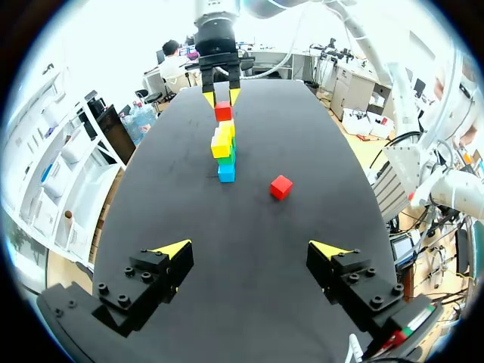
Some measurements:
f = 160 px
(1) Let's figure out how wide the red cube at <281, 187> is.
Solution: Approximately 0.042 m.
